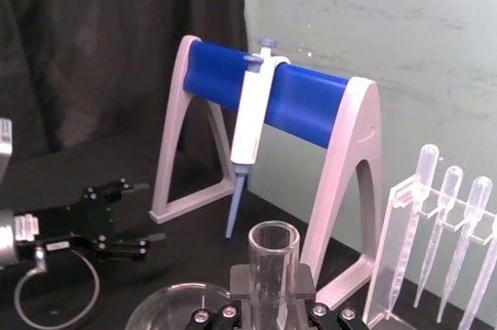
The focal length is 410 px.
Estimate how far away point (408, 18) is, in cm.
71.1
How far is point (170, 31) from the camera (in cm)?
89.0
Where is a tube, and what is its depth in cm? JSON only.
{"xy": [273, 238], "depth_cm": 14.5}
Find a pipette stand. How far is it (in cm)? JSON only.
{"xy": [328, 110], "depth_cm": 39.5}
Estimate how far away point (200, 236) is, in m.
0.599
